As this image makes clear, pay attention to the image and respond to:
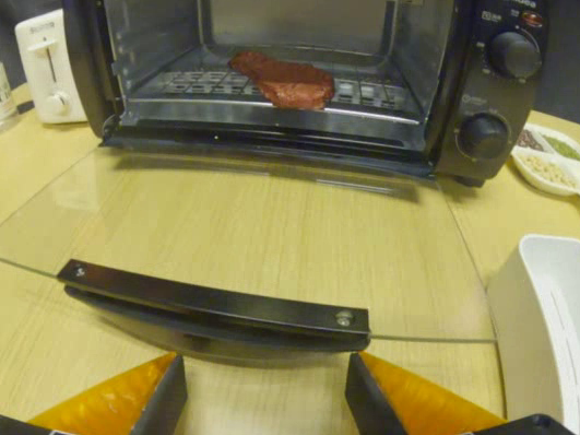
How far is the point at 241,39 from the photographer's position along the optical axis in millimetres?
400

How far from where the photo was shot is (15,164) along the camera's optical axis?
286mm

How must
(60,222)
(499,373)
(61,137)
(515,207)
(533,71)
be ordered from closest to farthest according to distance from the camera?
(499,373) → (533,71) → (60,222) → (515,207) → (61,137)

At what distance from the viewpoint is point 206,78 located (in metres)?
0.311

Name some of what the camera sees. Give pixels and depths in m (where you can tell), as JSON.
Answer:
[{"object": "white toaster", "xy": [49, 66], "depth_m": 0.271}, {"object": "black toaster oven", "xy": [502, 82], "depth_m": 0.187}, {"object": "white rectangular bin", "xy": [573, 339]}]

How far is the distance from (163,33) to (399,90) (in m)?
0.244

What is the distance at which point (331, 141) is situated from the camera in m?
0.258

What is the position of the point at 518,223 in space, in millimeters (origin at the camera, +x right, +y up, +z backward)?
(189, -4, -245)

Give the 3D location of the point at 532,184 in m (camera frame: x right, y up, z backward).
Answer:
(0.244, 0.040, -0.289)

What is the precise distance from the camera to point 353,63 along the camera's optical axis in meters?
0.390

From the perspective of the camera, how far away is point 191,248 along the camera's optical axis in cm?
21.1

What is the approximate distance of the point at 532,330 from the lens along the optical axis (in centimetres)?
12.7

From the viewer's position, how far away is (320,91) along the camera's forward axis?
9.67 inches

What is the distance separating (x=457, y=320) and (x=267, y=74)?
248mm

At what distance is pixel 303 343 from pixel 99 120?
0.257 metres

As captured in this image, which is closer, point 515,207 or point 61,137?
point 515,207

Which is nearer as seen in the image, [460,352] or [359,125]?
[460,352]

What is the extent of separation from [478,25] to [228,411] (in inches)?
11.04
